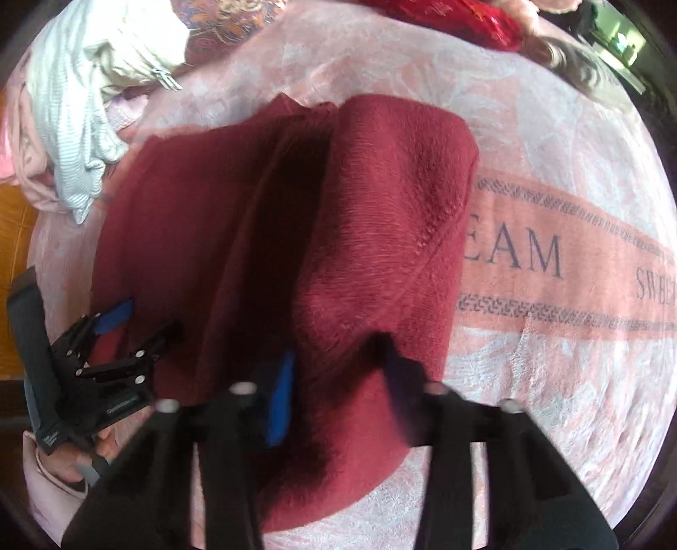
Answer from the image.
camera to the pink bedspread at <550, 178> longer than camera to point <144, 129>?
nope

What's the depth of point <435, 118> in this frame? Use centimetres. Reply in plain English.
The distance between the lens and point <435, 118> is 14.2cm.

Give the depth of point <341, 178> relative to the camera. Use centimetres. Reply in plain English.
From where the picture was taken, point <341, 178> is about 13.2cm away.

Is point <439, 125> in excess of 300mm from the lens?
nope

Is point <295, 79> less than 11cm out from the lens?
nope

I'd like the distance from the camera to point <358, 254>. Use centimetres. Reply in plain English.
Seen from the camera, point <358, 254> lies at a depth of 12.5cm.

